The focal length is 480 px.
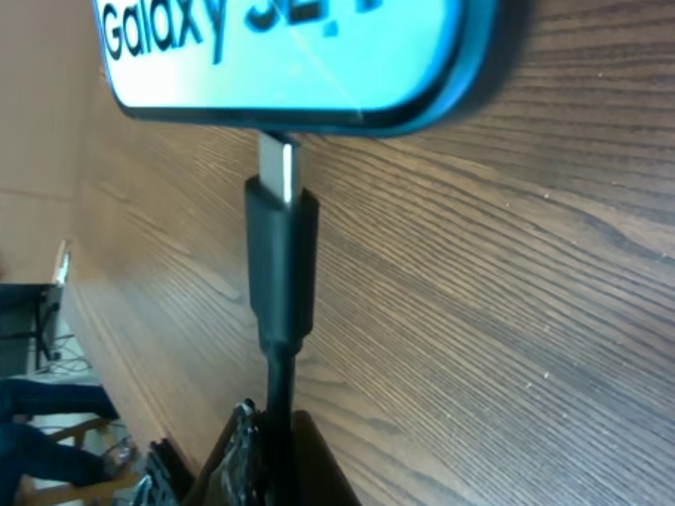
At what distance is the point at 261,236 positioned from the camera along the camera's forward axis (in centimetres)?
8.0

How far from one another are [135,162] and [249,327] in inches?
11.87

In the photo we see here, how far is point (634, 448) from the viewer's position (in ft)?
0.727

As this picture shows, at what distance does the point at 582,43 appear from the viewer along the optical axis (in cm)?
23.9

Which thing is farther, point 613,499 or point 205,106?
point 613,499

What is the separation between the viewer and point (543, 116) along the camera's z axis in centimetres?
25.1

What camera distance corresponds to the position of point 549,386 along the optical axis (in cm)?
24.5

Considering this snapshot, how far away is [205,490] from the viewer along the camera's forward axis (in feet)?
0.212

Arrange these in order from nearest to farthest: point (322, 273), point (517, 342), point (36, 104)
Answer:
point (517, 342) < point (322, 273) < point (36, 104)

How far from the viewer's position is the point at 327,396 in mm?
346

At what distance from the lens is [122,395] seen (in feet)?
1.931

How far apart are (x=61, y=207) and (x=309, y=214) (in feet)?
2.535

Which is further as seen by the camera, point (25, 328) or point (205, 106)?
point (25, 328)

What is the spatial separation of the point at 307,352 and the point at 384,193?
0.132m

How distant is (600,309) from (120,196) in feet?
1.829

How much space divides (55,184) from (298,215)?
761mm

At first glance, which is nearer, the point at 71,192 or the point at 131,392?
the point at 131,392

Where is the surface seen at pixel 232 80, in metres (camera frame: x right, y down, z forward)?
(-0.012, -0.020, 0.056)

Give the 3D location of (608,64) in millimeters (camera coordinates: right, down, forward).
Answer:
(122, -86, 232)

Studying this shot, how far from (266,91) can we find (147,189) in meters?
0.549

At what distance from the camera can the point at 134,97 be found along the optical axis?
78 millimetres

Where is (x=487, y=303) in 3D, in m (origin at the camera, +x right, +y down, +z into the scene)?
(0.079, 0.027, 0.268)

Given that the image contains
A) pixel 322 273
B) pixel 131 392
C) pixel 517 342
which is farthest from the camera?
pixel 131 392
